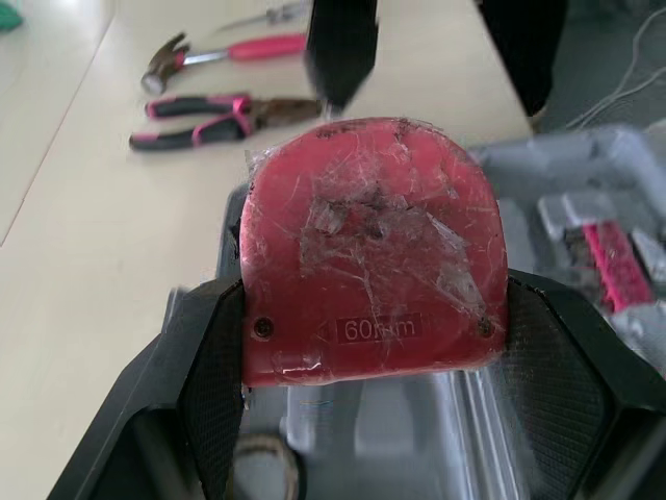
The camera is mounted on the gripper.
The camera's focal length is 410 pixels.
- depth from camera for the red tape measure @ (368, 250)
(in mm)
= 88
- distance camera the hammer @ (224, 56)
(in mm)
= 389
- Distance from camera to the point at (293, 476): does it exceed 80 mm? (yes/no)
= yes
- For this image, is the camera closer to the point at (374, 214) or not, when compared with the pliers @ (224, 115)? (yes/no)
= yes
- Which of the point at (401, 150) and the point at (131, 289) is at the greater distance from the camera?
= point at (131, 289)
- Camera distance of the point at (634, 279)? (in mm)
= 185
